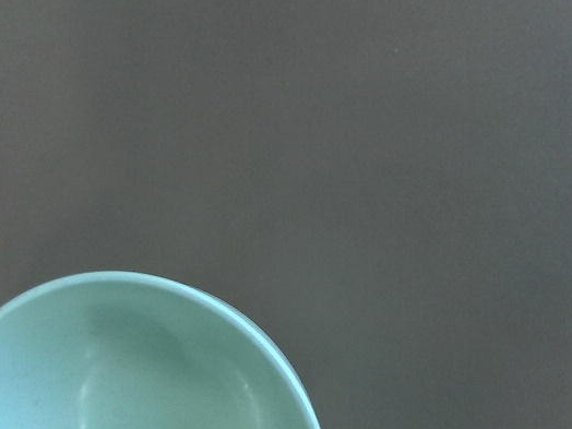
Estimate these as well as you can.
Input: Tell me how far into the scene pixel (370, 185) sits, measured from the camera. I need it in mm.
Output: Approx. 201 millimetres
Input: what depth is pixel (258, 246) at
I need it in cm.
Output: Approx. 21.2 centimetres
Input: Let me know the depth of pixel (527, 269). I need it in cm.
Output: Approx. 18.7 centimetres
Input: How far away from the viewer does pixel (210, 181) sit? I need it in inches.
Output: Approx. 8.5 inches
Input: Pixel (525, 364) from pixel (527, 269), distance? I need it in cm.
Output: Approx. 3.5 centimetres
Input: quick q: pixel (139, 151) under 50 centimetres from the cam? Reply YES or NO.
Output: YES
